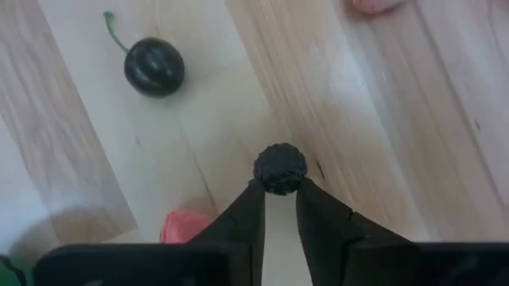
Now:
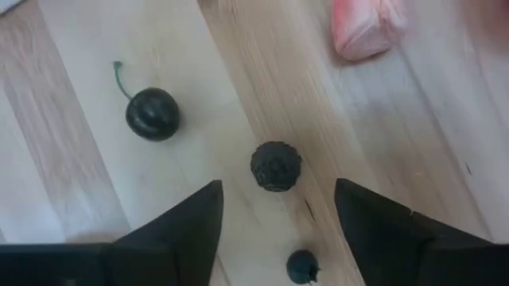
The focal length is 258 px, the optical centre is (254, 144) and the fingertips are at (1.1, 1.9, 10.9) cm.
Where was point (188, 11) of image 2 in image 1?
out of view
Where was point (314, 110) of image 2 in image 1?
[328, 68]
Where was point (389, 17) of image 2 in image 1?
out of view
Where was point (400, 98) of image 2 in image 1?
[414, 55]
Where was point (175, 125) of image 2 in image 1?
[179, 81]
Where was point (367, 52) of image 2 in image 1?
[386, 3]
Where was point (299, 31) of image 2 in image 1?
out of view
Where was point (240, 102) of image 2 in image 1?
[249, 58]
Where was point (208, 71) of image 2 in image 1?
[215, 23]
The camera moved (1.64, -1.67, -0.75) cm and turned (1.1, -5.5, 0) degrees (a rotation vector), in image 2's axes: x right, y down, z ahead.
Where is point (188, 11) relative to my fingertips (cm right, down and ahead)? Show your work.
Match in image 1: out of view, so can't triangulate
Depth: about 13.1 cm
Right of the camera = (x - centre x) * depth / focal length = (188 - 254) * 13.1 / 258 = -3.4 cm
Down from the camera = (y - centre y) * depth / focal length = (11 - 144) * 13.1 / 258 = -6.8 cm
From the fingertips = (right, down, depth) - fingertips = (-3.4, -6.8, 13.1) - (1.1, 1.9, 10.9) = (-4.5, -8.7, 2.2) cm
Would closing now pinch that exact spot? no
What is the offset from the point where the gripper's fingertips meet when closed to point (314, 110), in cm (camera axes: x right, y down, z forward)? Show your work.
Match in image 1: (328, 68)
Lens distortion: small
Without the rotation = (328, 68) rotated by (-1.1, 5.5, 0) degrees = (355, 71)
Disparity in x = 355 - 314 = 41 px
Pixels from centre = 355 - 254 = 101 px
Depth = (focal length * move right - pixels from centre * move ahead) / disparity = (258 * 1.64 - 101 * (-0.75)) / 41 = (423.12 - (-75.75)) / 41 = 498.87 / 41 = 12.2 cm
Right of the camera = (x - centre x) * depth / focal length = (314 - 254) * 12.2 / 258 = 2.8 cm
Down from the camera = (y - centre y) * depth / focal length = (110 - 144) * 12.2 / 258 = -1.6 cm
From the fingertips = (right, down, depth) - fingertips = (2.8, -1.6, 12.2) - (1.1, 1.9, 10.9) = (1.7, -3.5, 1.3) cm
Would closing now pinch that exact spot? no
